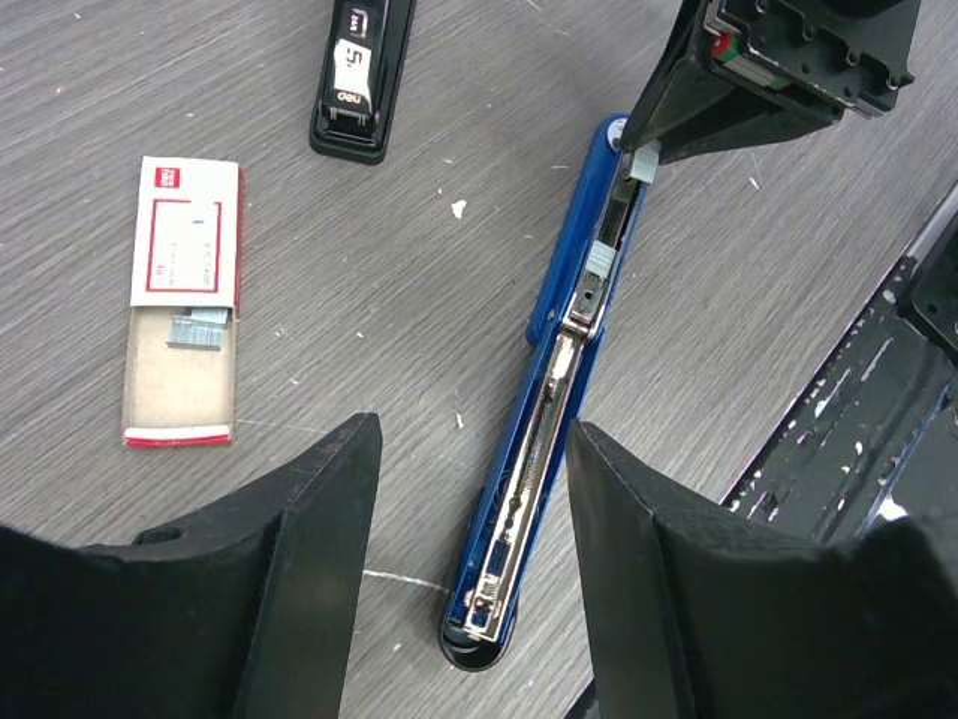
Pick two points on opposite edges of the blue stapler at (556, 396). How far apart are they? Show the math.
Real span ≈ 2.5 cm
Edge pixels: (523, 386), (580, 404)
Span in the image = √((580 − 523)² + (404 − 386)²) = 60 px
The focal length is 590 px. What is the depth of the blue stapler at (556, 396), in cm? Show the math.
Distance from the camera = focal length × real span ÷ span in the image = 590 × 2.5 ÷ 60 = 24.6 cm
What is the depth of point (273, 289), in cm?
25.5
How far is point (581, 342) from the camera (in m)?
0.258
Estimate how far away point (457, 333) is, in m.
0.271
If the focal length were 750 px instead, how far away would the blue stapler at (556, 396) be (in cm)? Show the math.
Distance from the camera = focal length × real span ÷ span in the image = 750 × 2.5 ÷ 60 = 31.2 cm
